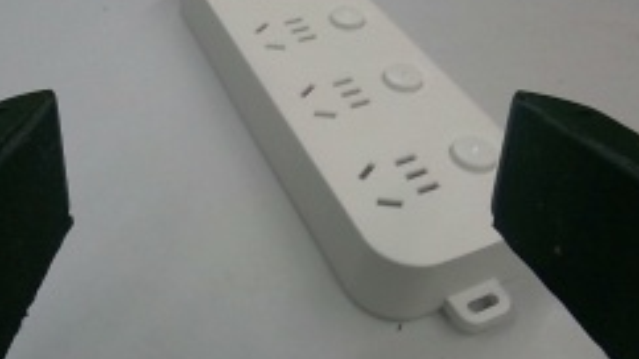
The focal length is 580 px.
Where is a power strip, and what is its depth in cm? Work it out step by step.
Pixel: (349, 104)
Endpoints: (276, 174), (443, 74)
Span in the image = sqrt((443 - 276)**2 + (174 - 74)**2) = 195 px
True span ~ 7.4 cm
Distance = focal length * true span / span in the image = 580 * 7.4 / 195 = 22.0 cm
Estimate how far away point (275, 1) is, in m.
0.252
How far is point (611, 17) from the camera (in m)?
0.301
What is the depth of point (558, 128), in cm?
8.8
